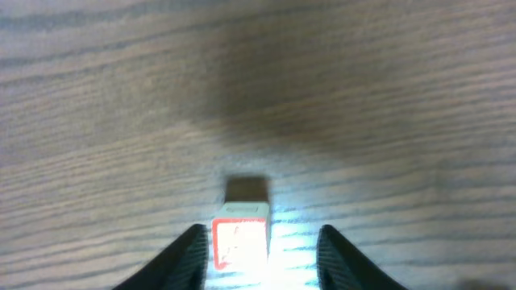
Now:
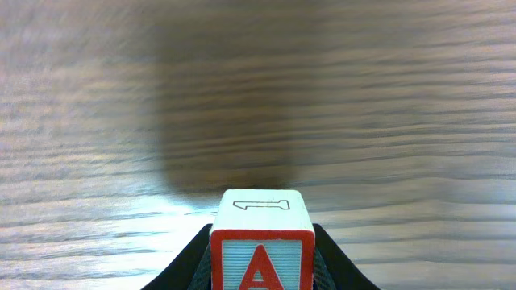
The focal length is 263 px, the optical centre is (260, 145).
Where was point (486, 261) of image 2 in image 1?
[495, 238]
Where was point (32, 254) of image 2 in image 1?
[155, 246]
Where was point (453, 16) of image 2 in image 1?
[415, 56]
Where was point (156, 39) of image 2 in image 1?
[221, 103]
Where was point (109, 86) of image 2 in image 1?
[195, 135]
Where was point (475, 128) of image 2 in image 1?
[453, 130]
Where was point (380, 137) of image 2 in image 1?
[377, 145]
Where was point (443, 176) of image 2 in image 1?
[435, 169]
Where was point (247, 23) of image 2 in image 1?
[273, 85]
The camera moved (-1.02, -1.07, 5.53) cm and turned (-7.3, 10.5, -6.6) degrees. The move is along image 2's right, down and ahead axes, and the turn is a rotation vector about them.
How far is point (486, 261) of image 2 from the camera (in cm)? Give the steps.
Match in image 1: (495, 238)
Lens distortion: small
Without the rotation = (495, 238) rotated by (7.3, -10.5, 6.6) degrees = (405, 212)
Parallax in x = 405 - 486 = -81 px
Pixels from centre = 405 - 260 = 145 px
Depth = (focal length * move right - pixels from centre * move ahead) / parallax = (263 * (-1.02) - 145 * 5.53) / (-81) = (-268.26 - 801.85) / (-81) = -1070.11 / (-81) = 13.2 cm
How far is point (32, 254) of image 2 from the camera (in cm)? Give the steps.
Match in image 1: (155, 246)
Lens distortion: small
Without the rotation = (155, 246) rotated by (7.3, -10.5, 6.6) degrees = (89, 201)
Parallax in x = 89 - 32 = 57 px
Pixels from centre = 89 - 260 = -171 px
Depth = (focal length * move right - pixels from centre * move ahead) / parallax = (263 * (-1.02) - (-171) * 5.53) / 57 = (-268.26 - (-945.63)) / 57 = 677.37 / 57 = 11.9 cm
